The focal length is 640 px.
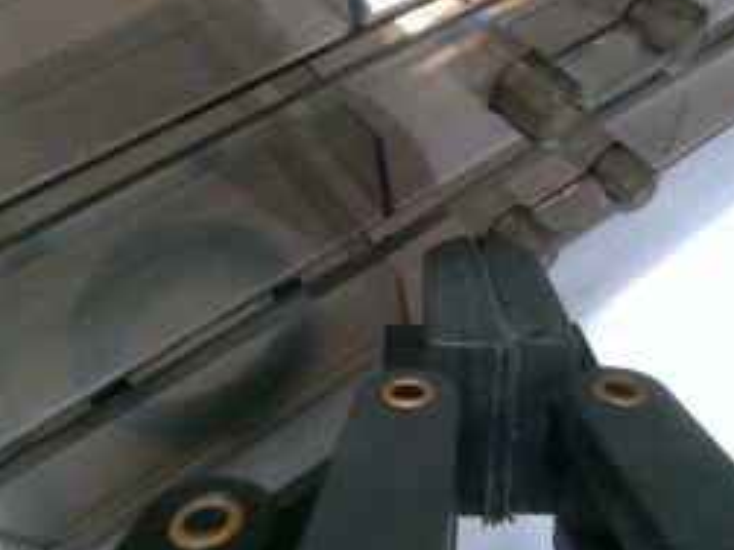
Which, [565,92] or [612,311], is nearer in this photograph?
[565,92]

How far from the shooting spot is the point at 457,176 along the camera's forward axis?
98 millimetres

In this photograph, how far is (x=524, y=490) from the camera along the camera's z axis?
68mm

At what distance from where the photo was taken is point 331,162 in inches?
3.20

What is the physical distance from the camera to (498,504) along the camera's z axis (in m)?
0.068

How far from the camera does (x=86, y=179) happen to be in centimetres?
6.5

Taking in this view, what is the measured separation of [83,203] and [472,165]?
0.186 ft

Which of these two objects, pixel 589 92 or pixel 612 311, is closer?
pixel 589 92

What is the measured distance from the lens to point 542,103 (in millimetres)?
85

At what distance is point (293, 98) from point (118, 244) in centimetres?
2.5

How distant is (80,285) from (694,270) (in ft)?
0.375

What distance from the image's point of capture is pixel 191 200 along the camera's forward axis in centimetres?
7.3

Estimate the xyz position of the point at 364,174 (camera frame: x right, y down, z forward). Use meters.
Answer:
(0.000, -0.014, 0.086)

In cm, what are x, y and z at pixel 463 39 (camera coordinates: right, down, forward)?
(1.2, -3.0, 7.8)

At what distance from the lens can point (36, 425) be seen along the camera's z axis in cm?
9.2

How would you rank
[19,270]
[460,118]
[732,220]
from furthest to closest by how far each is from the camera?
[732,220] → [460,118] → [19,270]

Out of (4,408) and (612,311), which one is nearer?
(4,408)

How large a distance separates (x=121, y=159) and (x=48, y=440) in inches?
1.85

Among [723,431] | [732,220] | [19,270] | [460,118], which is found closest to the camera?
[19,270]

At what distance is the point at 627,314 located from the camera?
125mm

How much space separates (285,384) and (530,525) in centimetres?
4.9

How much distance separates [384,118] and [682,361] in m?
0.079

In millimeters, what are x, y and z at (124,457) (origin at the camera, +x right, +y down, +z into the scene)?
(-38, 28, 102)
